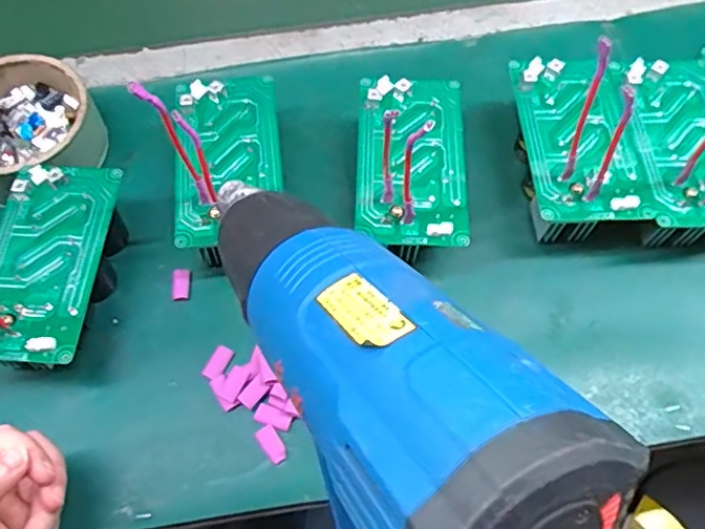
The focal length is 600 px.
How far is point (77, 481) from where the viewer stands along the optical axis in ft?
1.29

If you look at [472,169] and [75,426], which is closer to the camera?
[75,426]

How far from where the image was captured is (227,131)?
0.47m

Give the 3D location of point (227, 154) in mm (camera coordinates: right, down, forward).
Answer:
(-97, -84, 458)

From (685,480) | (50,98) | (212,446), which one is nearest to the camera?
(212,446)

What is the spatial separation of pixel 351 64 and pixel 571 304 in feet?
0.96

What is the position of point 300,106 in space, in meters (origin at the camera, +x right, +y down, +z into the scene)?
(-0.047, -0.143, 0.543)

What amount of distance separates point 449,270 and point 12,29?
0.77 metres

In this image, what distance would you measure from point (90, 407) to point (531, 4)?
550mm

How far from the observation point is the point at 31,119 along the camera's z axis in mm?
497

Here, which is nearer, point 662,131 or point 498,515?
point 498,515

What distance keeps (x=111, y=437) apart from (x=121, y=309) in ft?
0.32

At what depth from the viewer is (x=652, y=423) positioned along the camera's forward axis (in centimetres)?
42.4

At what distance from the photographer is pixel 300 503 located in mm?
388

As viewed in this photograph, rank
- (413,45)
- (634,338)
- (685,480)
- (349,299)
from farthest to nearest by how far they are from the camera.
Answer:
(685,480), (413,45), (634,338), (349,299)

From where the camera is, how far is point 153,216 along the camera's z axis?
48.8 centimetres

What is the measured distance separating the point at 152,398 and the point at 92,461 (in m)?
0.06

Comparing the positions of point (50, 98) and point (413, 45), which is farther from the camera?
point (413, 45)

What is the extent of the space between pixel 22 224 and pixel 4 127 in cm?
12.5

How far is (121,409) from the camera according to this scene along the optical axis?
415 mm

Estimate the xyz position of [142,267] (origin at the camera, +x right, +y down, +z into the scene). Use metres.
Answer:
(-0.168, 0.002, 0.472)

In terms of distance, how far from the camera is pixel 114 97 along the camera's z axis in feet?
1.81

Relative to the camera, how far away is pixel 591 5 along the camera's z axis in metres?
0.62
